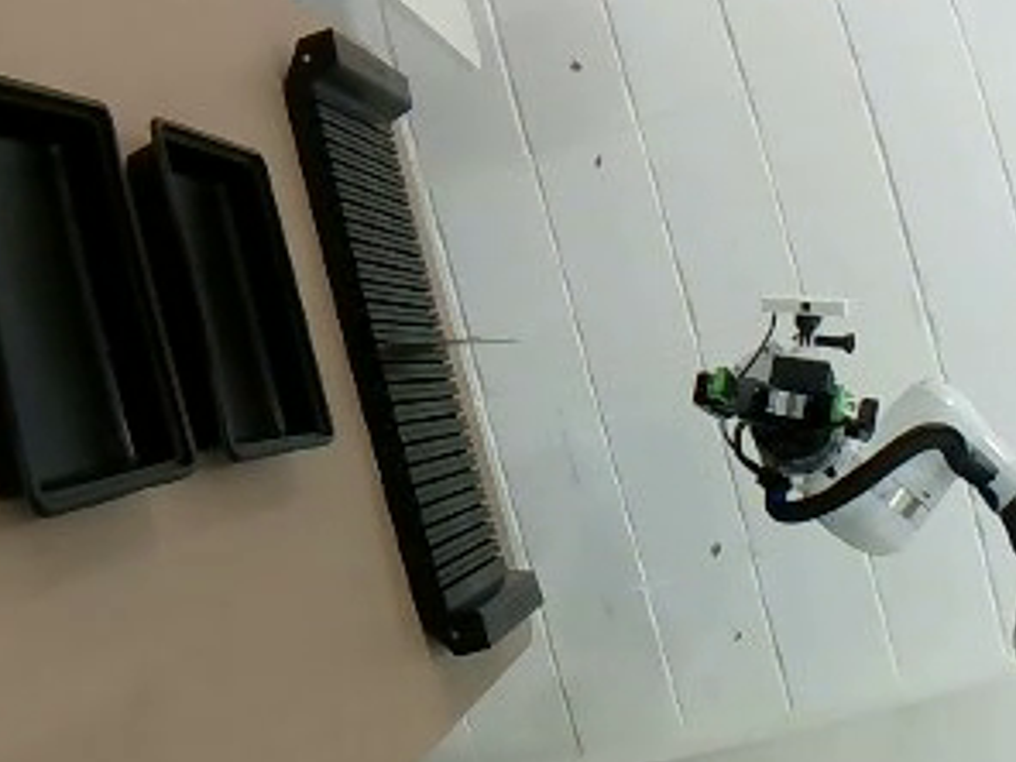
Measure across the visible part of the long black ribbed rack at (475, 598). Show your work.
Actual span ≈ 47.8 cm
Edge pixels: (328, 31), (489, 645)
Span in pixels = √((489 − 328)² + (645 − 31)²) = 635 px
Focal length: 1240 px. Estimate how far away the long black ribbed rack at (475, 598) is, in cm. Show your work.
Distance from the camera = focal length × actual span ÷ span in pixels = 1240 × 47.8 ÷ 635 = 93.3 cm
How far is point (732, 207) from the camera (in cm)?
200.5
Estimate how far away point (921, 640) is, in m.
2.028
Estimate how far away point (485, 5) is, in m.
2.022
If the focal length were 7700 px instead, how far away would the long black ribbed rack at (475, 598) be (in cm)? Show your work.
Distance from the camera = focal length × actual span ÷ span in pixels = 7700 × 47.8 ÷ 635 = 579.6 cm
